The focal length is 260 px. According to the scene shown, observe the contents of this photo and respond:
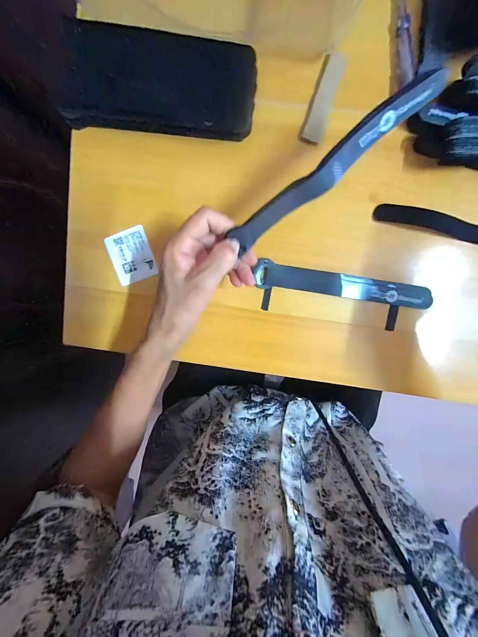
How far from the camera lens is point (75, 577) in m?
0.178

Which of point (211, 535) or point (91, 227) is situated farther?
point (91, 227)

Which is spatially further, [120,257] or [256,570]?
[120,257]

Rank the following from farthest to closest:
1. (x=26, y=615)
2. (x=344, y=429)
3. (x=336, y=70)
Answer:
1. (x=344, y=429)
2. (x=336, y=70)
3. (x=26, y=615)

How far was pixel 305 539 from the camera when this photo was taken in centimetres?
19.3

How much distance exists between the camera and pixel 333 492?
24.7 cm

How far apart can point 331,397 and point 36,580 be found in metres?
0.422

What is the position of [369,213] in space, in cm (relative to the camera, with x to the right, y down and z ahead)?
(14.6, -11.7, 29.0)

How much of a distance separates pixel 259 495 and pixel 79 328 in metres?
0.276

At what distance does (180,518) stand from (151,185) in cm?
32.6

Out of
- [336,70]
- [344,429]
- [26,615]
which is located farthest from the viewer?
[344,429]

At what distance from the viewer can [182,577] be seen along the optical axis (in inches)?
6.10

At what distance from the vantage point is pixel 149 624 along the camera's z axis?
0.139 metres

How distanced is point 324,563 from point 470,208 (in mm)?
371

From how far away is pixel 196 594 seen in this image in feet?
0.491

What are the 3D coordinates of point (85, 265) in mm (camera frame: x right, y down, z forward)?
(-185, -64, 311)

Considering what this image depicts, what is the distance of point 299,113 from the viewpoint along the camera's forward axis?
28.1 cm

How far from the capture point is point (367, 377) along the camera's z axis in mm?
302

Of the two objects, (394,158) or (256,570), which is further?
(394,158)

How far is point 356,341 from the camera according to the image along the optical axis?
303 mm

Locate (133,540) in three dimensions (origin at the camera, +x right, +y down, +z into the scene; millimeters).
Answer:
(-72, 151, 176)

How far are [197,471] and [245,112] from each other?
1.180 ft

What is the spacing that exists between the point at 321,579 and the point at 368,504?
0.263ft
